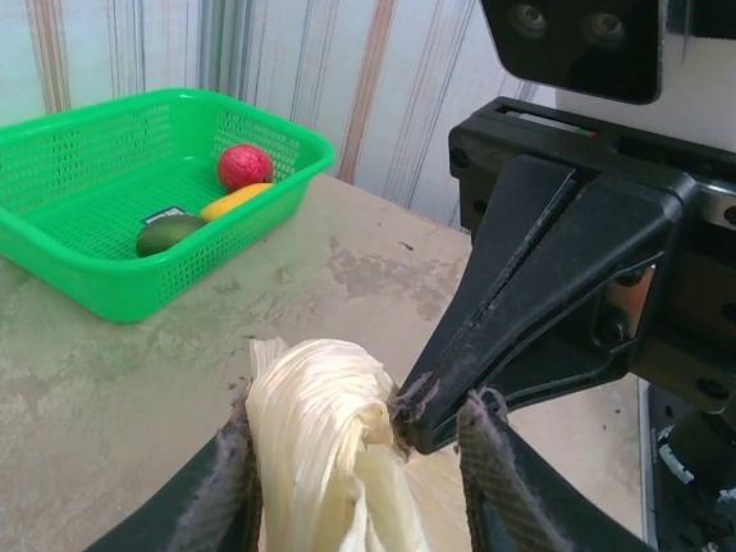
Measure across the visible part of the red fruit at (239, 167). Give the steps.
Physical size ≈ 6.9 cm
Edges: (218, 173), (270, 159)
Apparent size = √((270 − 218)² + (173 − 159)²) = 54 px
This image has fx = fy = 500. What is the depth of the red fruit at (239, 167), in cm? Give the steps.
Depth = focal length × physical size / apparent size = 500 × 6.9 / 54 = 63.9 cm
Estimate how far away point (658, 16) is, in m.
0.09
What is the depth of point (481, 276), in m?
0.13
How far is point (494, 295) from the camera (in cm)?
12.4
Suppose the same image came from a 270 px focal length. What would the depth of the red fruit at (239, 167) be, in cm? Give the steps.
Depth = focal length × physical size / apparent size = 270 × 6.9 / 54 = 34.5 cm
